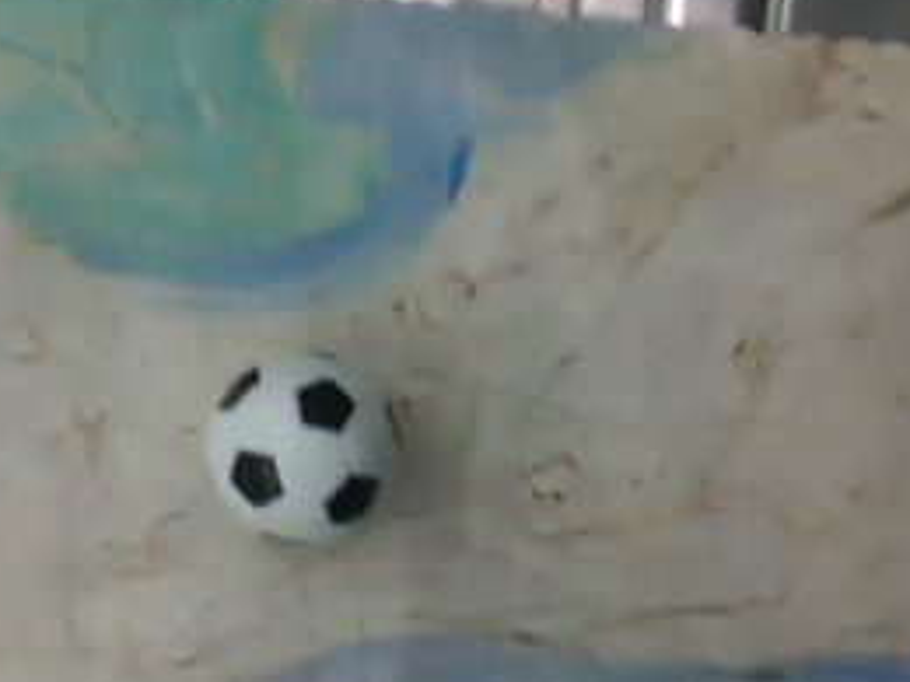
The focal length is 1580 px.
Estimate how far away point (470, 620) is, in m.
0.30
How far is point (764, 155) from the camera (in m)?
0.31
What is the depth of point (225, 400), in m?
0.28
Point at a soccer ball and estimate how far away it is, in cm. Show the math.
Location: (306, 445)
Edge pixels: (223, 402), (381, 492)
Size in the image = √((381 - 223)² + (492 - 402)²) = 182 px
True size ≈ 3.2 cm
Distance from the camera = focal length × true size / size in the image = 1580 × 3.2 / 182 = 27.8 cm
